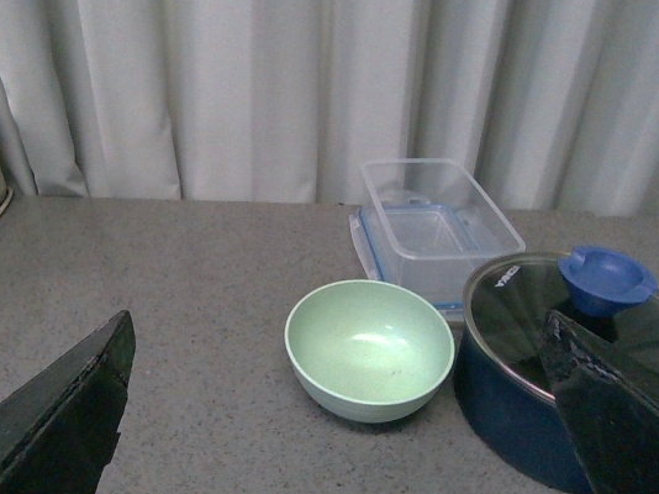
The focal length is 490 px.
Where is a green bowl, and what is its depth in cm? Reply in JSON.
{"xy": [369, 345], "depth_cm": 44.1}
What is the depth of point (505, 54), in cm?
61.3
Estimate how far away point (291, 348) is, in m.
0.383
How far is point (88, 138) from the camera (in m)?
0.665
